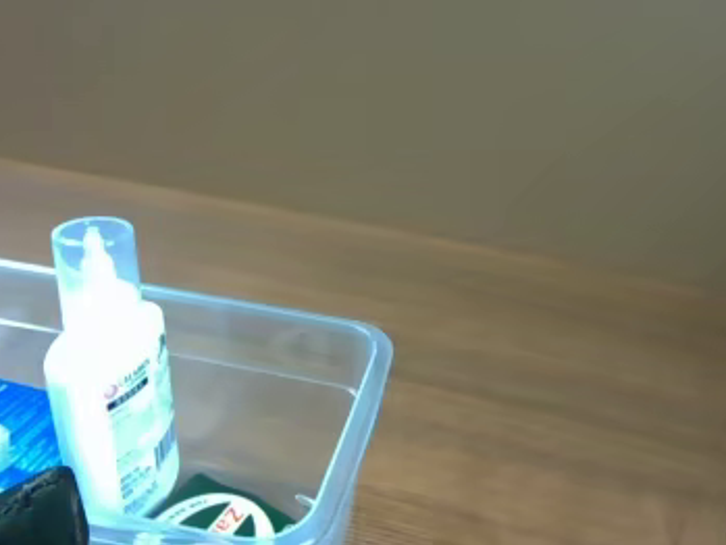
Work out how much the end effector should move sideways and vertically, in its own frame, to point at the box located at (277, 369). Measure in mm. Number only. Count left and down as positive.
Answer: (+71, +110)
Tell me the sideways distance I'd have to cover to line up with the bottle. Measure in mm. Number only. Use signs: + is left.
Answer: +126
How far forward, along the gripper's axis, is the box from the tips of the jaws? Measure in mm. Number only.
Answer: 195
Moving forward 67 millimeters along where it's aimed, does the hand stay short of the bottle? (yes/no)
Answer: yes
